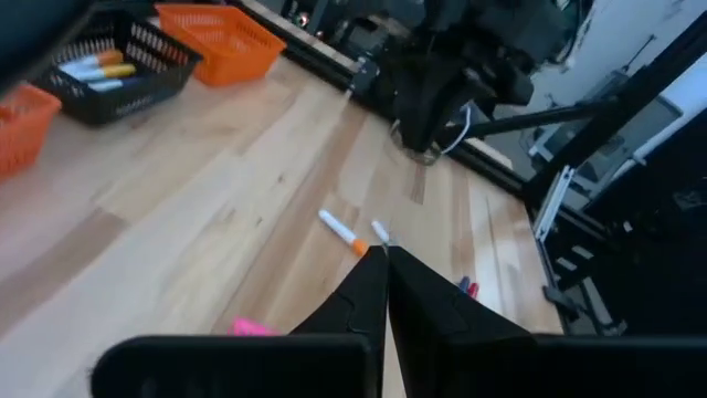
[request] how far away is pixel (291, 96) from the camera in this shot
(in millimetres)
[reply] 567 mm
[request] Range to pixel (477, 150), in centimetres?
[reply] 74 cm
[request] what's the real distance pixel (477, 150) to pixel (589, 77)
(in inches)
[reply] 170 in
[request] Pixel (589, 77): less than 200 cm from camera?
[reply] no
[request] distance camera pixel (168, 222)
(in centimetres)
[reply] 31 cm
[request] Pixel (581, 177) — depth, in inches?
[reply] 91 in
